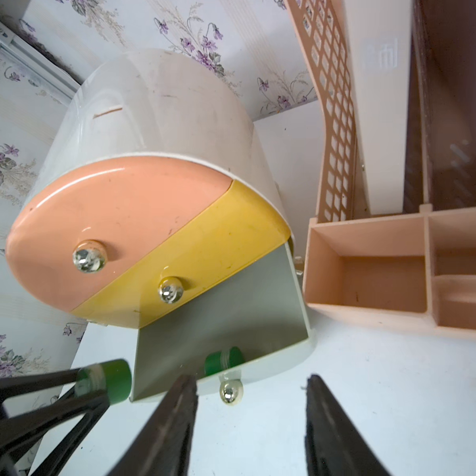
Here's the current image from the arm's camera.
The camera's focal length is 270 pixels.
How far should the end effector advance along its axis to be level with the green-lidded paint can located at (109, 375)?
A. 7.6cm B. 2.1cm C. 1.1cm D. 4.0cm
A.

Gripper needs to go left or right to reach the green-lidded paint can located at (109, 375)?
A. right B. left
B.

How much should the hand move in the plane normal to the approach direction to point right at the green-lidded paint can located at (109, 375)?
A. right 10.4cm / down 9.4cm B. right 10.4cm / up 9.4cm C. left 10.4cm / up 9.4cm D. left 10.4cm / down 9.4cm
D.

